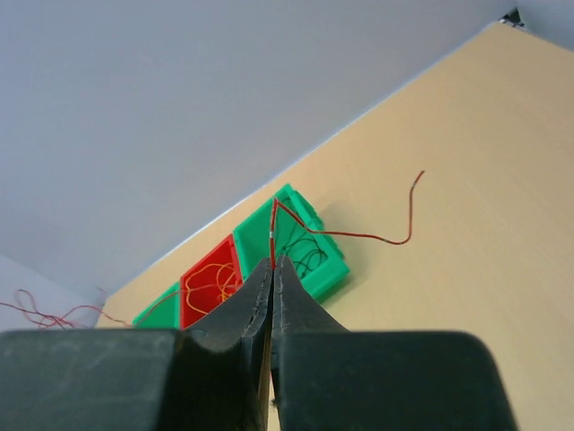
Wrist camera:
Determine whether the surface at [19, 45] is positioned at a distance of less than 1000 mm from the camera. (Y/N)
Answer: Y
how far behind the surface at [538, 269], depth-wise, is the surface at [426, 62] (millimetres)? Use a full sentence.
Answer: The surface at [426, 62] is farther from the camera than the surface at [538, 269] by 328 mm.
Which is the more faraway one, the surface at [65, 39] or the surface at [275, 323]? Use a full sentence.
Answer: Of the surface at [65, 39] and the surface at [275, 323], the camera is farther from the surface at [65, 39].
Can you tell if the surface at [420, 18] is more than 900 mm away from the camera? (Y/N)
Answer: N
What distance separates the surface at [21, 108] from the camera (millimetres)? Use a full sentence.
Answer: The camera is separated from the surface at [21, 108] by 669 mm.
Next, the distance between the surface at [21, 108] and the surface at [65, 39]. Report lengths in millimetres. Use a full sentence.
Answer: The straight-line distance between the surface at [21, 108] and the surface at [65, 39] is 171 mm.
